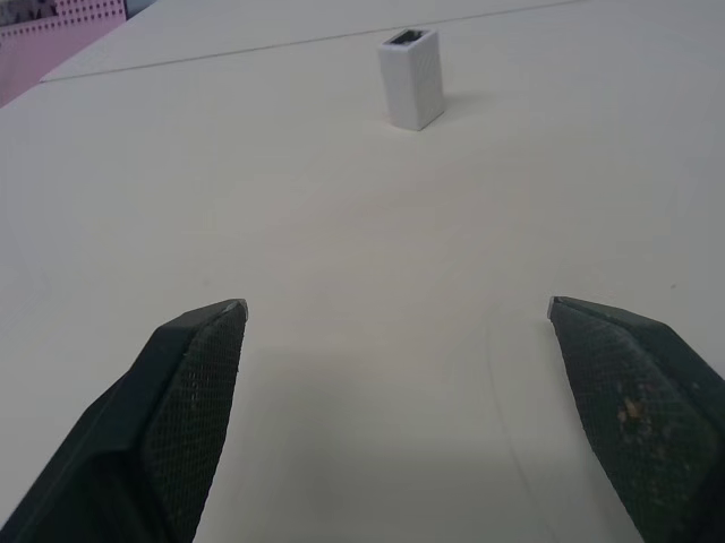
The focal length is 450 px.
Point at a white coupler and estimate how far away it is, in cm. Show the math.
Position in the image: (412, 78)
Endpoints: (406, 30), (416, 130)
Span in the image = √((416 − 406)² + (130 − 30)²) = 100 px
True span ≈ 4.6 cm
Depth = focal length × true span / span in the image = 450 × 4.6 / 100 = 20.7 cm
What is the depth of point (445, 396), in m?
0.109
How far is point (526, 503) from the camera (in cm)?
9.0
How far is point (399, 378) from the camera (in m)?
0.114
